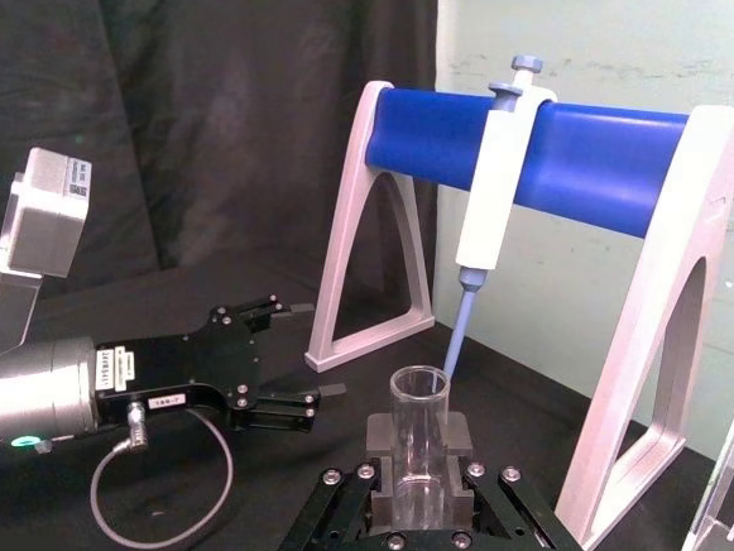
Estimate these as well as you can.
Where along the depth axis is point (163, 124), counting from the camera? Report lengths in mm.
656 millimeters.

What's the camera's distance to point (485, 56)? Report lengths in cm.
It's roughly 76.5 centimeters from the lens.

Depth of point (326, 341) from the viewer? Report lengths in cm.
Looks like 50.0 centimeters.

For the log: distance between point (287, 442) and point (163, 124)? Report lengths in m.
About 0.461 meters apart.

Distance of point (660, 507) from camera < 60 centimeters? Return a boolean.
true

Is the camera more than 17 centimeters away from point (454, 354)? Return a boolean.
true

